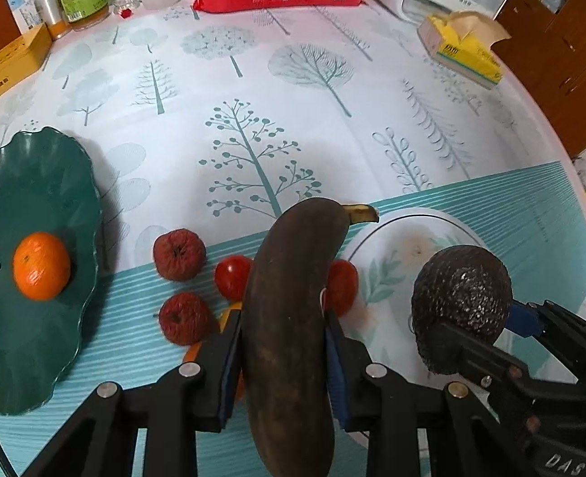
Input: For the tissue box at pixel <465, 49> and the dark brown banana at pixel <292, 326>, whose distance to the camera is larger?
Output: The tissue box, it's more distant.
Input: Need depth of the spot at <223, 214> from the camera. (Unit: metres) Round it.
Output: That's 0.18 m.
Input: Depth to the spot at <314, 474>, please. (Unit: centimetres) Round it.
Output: About 7 cm.
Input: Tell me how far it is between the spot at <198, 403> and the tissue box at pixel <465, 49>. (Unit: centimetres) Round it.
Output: About 49 cm.
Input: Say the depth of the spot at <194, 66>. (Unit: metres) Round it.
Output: 0.23 m from the camera.
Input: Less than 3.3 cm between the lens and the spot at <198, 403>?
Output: no
